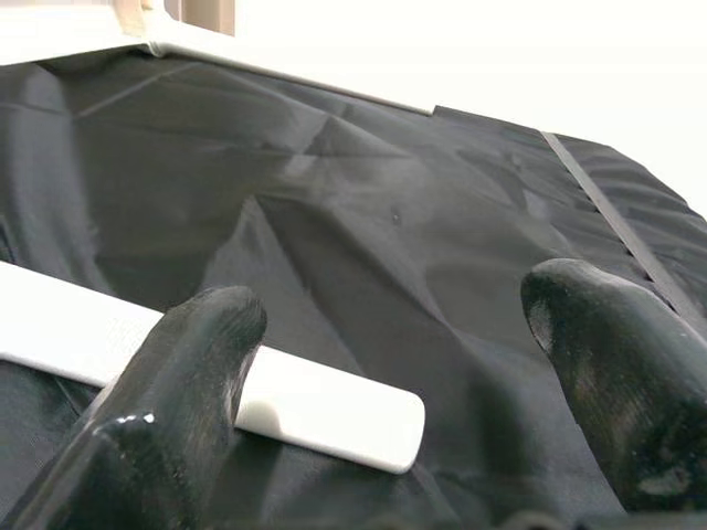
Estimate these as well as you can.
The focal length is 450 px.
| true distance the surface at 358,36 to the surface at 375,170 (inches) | 15 |
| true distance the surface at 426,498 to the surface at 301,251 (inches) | 4 |
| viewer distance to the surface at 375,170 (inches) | 13 |
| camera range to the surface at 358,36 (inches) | 24 |
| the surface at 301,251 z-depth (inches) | 8 |
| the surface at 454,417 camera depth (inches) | 5 |
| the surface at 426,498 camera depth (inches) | 5 |
